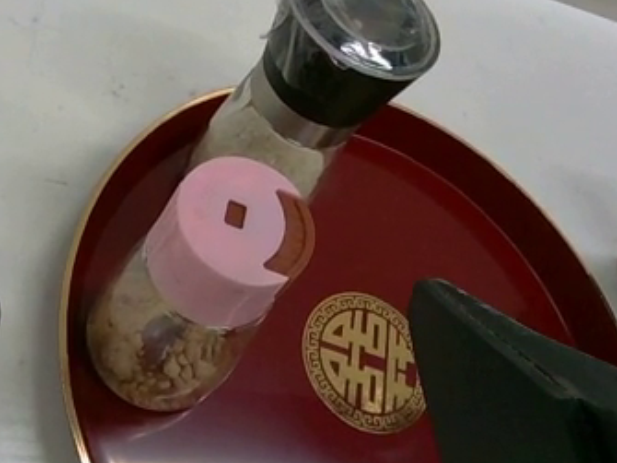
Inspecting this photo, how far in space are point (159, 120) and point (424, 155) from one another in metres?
0.173

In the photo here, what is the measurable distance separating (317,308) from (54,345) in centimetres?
12.8

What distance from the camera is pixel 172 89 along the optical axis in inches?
15.09

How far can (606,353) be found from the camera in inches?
16.14

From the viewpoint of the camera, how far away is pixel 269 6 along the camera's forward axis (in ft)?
1.490

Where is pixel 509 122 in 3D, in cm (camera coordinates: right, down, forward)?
(13.6, -7.5, 50.8)

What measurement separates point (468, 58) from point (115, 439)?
375mm

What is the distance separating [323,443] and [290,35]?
0.175 metres

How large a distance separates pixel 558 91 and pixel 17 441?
45.5 centimetres

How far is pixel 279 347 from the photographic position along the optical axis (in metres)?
0.333

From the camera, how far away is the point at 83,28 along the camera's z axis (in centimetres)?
37.6

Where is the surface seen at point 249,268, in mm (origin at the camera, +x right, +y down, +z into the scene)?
(-18, 11, 214)

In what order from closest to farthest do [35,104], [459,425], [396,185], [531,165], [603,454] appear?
[603,454], [459,425], [35,104], [396,185], [531,165]

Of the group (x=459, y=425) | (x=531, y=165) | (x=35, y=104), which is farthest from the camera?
(x=531, y=165)

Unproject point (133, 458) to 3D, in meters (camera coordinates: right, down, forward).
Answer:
(-0.069, 0.089, 0.276)

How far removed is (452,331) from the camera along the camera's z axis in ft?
0.412

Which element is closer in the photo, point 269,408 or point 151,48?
point 269,408

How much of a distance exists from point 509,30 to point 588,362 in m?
0.513

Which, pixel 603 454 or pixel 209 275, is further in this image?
pixel 209 275

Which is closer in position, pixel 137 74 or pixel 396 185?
pixel 137 74

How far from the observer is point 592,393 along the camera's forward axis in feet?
0.291

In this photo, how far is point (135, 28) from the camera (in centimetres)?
39.3

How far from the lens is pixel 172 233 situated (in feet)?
0.702
